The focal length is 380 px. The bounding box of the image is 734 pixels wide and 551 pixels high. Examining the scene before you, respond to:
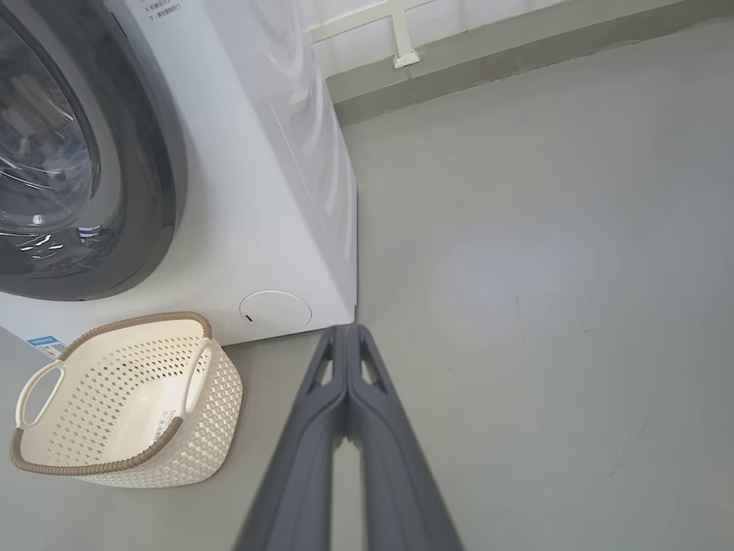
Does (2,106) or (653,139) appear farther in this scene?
(653,139)

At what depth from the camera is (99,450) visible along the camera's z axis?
53.3cm

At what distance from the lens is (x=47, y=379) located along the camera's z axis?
505 millimetres

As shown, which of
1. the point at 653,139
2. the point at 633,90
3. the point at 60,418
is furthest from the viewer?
the point at 633,90

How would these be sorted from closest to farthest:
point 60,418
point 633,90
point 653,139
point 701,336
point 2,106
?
point 2,106 < point 701,336 < point 60,418 < point 653,139 < point 633,90

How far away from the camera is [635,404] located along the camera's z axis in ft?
1.28

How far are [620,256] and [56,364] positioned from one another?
822 mm

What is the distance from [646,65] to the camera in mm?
829

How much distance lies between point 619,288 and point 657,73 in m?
0.61

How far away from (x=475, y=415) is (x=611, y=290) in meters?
0.24

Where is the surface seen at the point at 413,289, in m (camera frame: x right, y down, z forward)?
(0.073, 0.023, 0.588)

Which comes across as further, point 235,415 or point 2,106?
point 235,415

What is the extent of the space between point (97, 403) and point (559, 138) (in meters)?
0.95

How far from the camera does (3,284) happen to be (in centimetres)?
43.2

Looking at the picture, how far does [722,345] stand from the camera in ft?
1.32

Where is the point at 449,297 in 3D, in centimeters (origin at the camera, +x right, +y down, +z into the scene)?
(12.1, 3.3, 55.6)

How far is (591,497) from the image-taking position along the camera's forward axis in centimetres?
34.4

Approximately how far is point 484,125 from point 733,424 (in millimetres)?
694

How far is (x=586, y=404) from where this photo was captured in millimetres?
403

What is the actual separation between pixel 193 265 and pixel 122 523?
0.36 meters

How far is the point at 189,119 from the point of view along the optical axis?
336 millimetres

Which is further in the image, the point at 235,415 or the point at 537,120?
the point at 537,120

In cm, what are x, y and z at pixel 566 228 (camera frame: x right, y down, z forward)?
(30.3, -7.1, 58.5)
